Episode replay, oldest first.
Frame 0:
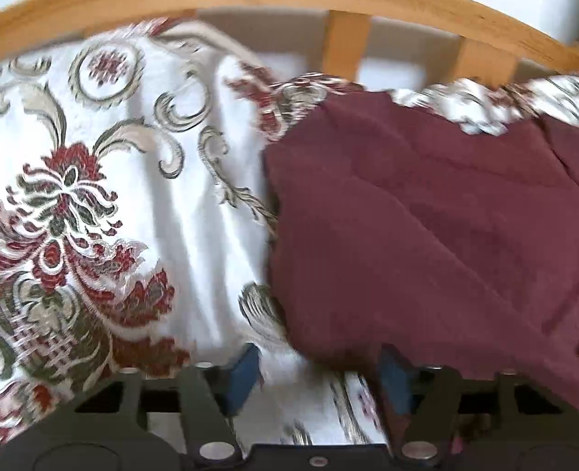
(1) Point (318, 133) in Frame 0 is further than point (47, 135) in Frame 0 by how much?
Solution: 10.7 cm.
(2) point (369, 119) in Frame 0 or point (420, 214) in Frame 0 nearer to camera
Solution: Point (420, 214) in Frame 0.
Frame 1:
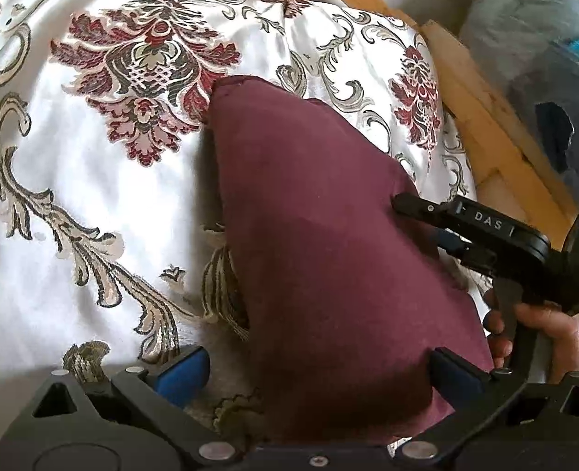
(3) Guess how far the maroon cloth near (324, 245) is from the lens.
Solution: 17.0 cm.
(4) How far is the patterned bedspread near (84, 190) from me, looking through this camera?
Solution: 15.6 cm.
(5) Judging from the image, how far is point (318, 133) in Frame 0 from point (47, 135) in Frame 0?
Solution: 21.5 cm.
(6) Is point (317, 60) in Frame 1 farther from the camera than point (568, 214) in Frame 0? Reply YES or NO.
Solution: YES.
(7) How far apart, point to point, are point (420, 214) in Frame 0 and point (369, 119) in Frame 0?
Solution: 11.3 cm.
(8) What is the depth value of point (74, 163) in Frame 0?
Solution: 19.0 cm.
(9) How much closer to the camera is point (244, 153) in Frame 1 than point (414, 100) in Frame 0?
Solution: 15.5 cm.
